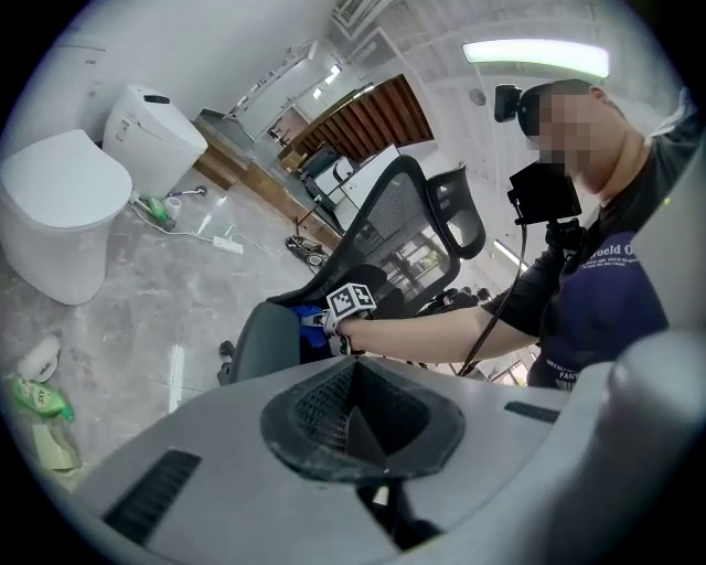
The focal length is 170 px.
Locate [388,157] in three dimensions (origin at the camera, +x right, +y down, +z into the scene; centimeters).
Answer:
(42.2, -153.3, 184.5)

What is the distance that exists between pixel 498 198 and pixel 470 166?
0.79 meters

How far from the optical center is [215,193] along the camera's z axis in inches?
46.18

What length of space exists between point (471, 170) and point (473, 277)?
11.663ft

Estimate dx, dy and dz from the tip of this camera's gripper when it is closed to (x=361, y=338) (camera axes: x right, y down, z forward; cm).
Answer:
(0.4, 7.7, 23.8)

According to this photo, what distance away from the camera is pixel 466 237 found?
21.19 inches

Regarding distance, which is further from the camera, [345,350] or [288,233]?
[288,233]

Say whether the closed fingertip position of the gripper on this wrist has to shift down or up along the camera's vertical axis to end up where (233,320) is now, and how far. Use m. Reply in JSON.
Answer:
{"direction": "down", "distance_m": 0.173}

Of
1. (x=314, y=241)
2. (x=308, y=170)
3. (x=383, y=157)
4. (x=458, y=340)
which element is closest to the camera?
(x=458, y=340)

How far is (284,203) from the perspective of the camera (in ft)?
6.79

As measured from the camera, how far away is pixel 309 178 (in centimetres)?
334.9

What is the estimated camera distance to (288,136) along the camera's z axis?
552.0cm

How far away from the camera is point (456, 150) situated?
2172 mm

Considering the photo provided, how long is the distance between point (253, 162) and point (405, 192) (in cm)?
218.1

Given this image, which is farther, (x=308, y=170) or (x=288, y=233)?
(x=308, y=170)

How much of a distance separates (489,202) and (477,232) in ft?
10.13

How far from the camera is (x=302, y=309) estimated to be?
0.43 metres

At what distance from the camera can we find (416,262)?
0.54 m

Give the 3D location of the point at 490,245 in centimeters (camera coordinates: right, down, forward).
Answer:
(305.4, -72.9, 317.4)

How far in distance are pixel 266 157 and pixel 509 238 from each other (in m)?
4.74

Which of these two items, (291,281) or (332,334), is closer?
(332,334)

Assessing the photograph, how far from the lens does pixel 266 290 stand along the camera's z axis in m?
1.09

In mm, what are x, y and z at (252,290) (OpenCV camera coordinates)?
(-666, 85, 978)

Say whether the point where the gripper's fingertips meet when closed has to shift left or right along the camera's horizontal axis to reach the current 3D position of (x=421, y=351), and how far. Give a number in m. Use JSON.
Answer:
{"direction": "right", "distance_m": 0.121}

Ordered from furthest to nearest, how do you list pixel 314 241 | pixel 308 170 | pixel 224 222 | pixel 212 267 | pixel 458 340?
pixel 308 170 > pixel 314 241 > pixel 224 222 > pixel 212 267 > pixel 458 340

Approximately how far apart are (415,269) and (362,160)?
393.2cm

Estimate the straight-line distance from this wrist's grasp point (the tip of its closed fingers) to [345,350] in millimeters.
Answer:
284
